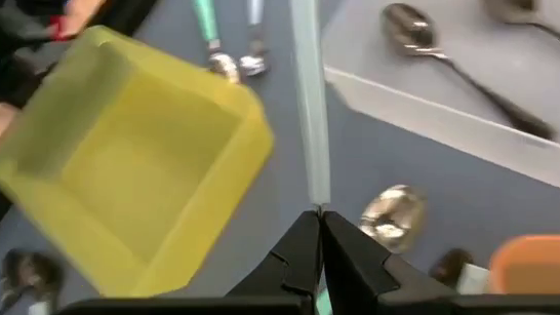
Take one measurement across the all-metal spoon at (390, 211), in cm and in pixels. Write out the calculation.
Physical span ≈ 4.0 cm
Endpoints: (373, 199), (418, 232)
Apparent span = √((418 − 373)² + (232 − 199)²) = 56 px
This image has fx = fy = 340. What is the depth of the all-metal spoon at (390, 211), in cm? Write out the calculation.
Depth = focal length × physical span / apparent span = 340 × 4.0 / 56 = 24.3 cm
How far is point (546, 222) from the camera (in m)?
0.23
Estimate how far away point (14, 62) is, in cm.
37.2
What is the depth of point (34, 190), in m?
0.35
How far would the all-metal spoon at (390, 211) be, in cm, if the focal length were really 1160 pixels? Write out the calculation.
Depth = focal length × physical span / apparent span = 1160 × 4.0 / 56 = 82.9 cm
